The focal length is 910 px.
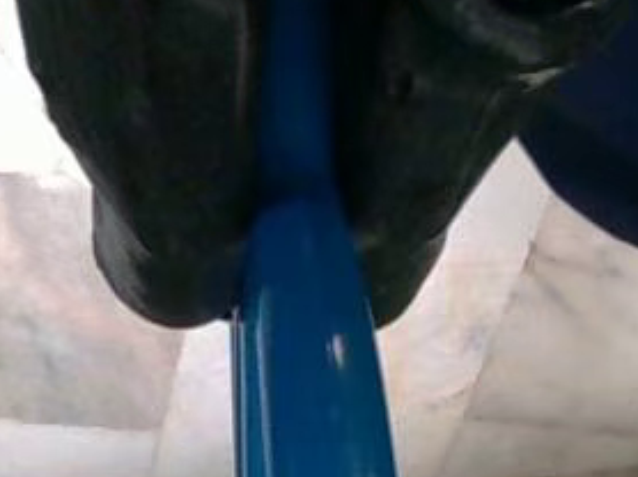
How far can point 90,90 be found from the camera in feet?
0.201

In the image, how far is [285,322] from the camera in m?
0.065

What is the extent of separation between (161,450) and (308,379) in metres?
0.824

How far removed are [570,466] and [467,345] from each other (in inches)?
7.64

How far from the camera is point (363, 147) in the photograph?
0.071 meters

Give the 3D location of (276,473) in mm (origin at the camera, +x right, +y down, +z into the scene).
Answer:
(-3, 16, 63)

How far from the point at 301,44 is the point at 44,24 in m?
0.019

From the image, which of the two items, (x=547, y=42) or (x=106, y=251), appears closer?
(x=547, y=42)

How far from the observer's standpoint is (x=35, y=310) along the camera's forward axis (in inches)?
30.85

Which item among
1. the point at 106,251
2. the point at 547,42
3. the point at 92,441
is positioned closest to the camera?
the point at 547,42

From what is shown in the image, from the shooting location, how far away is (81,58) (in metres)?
0.060

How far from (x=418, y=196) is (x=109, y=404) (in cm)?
79.4

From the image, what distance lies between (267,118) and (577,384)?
2.947ft

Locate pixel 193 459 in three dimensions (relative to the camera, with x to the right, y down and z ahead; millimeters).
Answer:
(-121, 213, 861)

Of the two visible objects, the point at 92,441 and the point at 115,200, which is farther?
the point at 92,441

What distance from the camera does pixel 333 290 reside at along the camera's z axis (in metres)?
0.065

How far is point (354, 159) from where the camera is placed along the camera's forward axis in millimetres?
72

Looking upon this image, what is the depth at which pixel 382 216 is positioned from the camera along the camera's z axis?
75mm

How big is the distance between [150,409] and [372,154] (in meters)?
0.798

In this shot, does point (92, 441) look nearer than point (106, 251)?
No

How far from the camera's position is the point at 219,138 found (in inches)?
2.60

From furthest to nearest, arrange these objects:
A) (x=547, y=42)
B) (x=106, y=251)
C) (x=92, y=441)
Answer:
(x=92, y=441) → (x=106, y=251) → (x=547, y=42)

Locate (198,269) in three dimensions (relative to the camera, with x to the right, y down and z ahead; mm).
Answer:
(-10, 3, 76)
